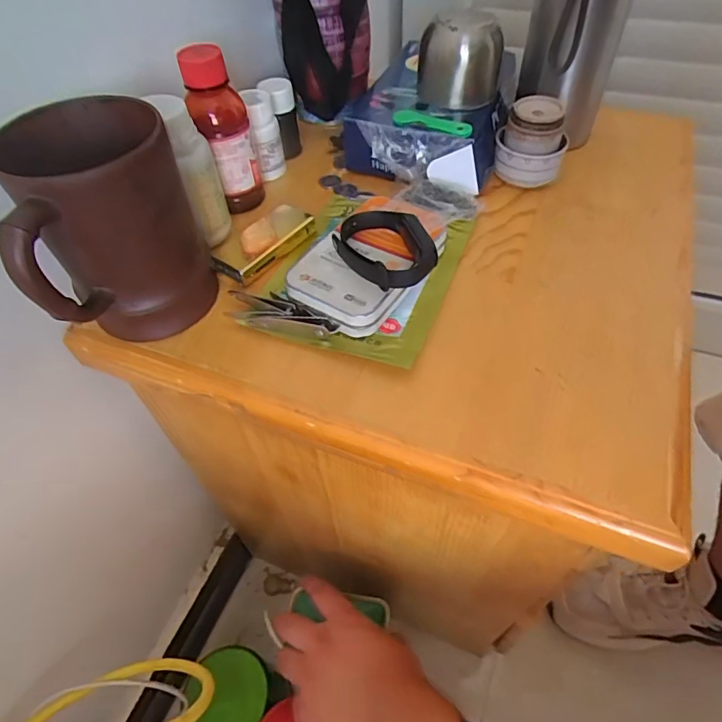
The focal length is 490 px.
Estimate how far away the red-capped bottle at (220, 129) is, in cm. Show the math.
Edges: (189, 44), (257, 206)
Real size ≈ 12.5 cm
Apparent size = √((257 - 189)² + (206 - 44)²) = 176 px
Depth = focal length · real size / apparent size = 490 · 12.5 / 176 = 34.8 cm
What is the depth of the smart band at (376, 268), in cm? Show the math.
Edges: (335, 250), (437, 250)
Real size ≈ 6.3 cm
Apparent size = 437 - 335 = 102 px
Depth = focal length · real size / apparent size = 490 · 6.3 / 102 = 30.3 cm
